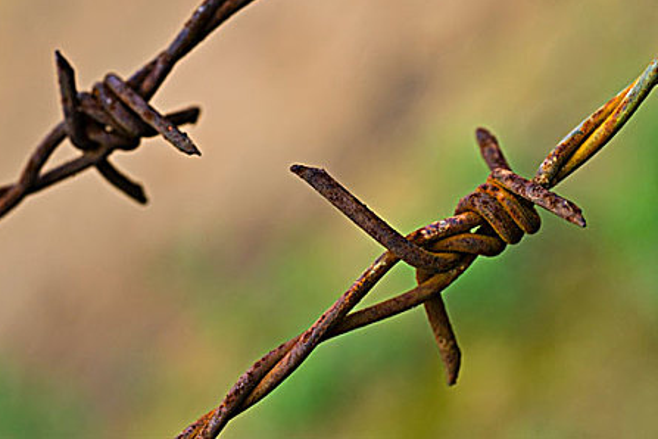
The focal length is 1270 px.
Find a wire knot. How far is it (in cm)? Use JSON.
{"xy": [502, 208], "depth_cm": 18.6}
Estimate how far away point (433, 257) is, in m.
0.187
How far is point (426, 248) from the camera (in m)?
0.189
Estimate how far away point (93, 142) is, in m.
0.245
